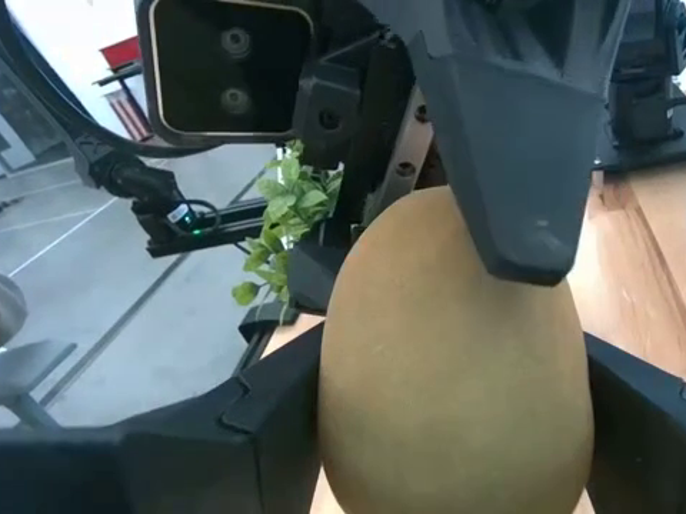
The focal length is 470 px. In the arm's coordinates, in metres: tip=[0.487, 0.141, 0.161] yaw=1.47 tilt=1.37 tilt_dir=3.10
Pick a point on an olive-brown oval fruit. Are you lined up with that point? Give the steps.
Olive-brown oval fruit: pixel (456, 421)
Where the gripper would land if it went straight down: (454, 339)
Offset right in the picture ≈ 0.002 m
Offset up in the picture ≈ -0.036 m
Picture right, in the arm's axes = (cos(yaw), sin(yaw)) = (cos(1.47), sin(1.47)) = (0.101, 0.995)
Picture up, in the arm's axes = (-sin(yaw), cos(yaw)) = (-0.995, 0.101)
Move = offset right × picture right + offset up × picture up = 0.002 × (0.101, 0.995) + (-0.036) × (-0.995, 0.101) = (0.036, -0.002) m
Goal = tip + move = (0.487, 0.141) + (0.036, -0.002) = (0.523, 0.139) m
Distance to move = √(0.036² + (-0.002)²) = 0.036 m
Lined up (within 0.02 m)? 0.036 ≥ 0.02, so no
